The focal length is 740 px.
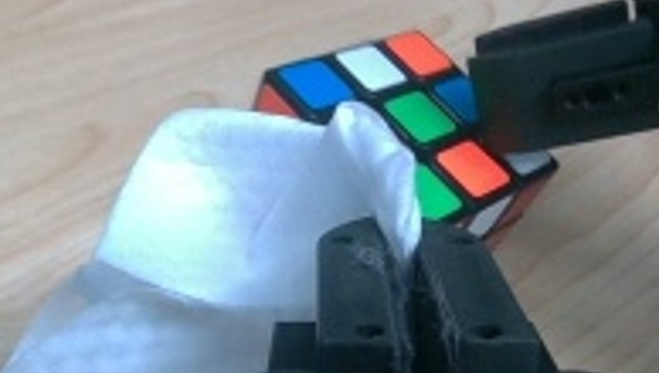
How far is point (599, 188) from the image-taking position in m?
0.285

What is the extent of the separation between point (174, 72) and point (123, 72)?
17 millimetres

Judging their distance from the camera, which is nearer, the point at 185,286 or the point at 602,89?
the point at 185,286

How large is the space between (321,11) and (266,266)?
8.58 inches

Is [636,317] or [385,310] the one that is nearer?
[385,310]

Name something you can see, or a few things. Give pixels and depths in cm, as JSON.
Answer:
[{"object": "white wipe", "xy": [202, 276], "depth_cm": 10.5}]

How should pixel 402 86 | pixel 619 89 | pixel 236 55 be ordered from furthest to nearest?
pixel 236 55 > pixel 402 86 > pixel 619 89

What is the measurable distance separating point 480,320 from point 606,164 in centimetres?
24.1

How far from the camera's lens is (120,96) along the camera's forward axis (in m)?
0.236

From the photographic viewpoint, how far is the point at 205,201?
0.341ft

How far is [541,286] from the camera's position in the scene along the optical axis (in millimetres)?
238

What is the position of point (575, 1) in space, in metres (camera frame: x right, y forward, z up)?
(0.127, 0.391, 0.094)

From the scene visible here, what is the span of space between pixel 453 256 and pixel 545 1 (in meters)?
0.317

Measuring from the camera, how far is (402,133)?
17.5 cm

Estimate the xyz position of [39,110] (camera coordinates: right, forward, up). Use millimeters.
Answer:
(-86, 221, 22)

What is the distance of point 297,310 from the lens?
4.01 inches

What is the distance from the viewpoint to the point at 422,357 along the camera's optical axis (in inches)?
3.32

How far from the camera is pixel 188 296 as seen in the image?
106 millimetres
